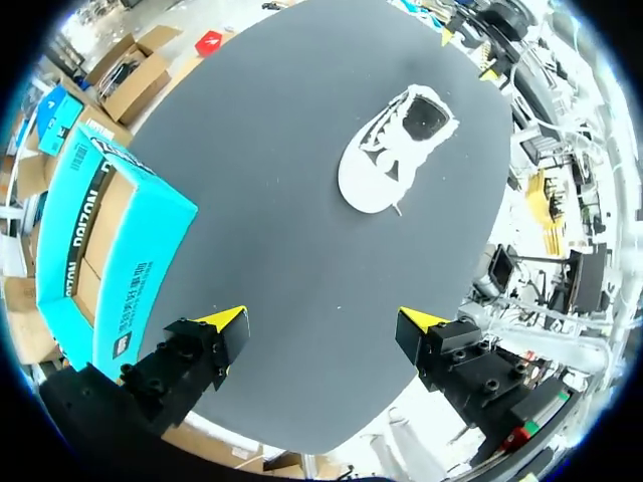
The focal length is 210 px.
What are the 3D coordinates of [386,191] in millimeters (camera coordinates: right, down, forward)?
(82, -58, 267)

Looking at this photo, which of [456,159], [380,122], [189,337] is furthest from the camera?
[456,159]

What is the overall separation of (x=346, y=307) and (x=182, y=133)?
1.247 ft

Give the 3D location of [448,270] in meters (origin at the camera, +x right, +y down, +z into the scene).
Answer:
(0.222, 0.063, 0.328)

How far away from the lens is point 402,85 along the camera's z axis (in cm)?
32.2

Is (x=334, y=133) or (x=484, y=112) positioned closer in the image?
(x=334, y=133)

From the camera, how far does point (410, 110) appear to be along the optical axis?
21.9 centimetres

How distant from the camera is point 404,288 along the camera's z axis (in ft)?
1.026

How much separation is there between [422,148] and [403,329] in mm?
223

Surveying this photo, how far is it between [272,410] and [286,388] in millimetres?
67

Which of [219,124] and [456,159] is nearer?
[219,124]

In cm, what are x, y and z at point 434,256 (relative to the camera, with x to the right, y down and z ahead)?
(18.7, 3.6, 32.2)

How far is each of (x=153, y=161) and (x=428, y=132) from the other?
41.4 cm

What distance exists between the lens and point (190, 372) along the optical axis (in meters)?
0.050

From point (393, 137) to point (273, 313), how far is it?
11.16 inches

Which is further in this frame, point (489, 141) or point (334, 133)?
point (489, 141)

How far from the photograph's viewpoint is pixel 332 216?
0.295 meters

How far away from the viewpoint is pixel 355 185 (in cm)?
27.7

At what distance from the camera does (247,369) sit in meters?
0.272

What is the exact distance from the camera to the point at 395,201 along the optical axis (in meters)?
0.308

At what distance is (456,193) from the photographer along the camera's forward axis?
1.092 feet

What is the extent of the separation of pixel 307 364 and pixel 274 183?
27.6 centimetres

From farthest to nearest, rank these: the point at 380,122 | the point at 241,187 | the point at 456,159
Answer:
the point at 456,159 → the point at 241,187 → the point at 380,122
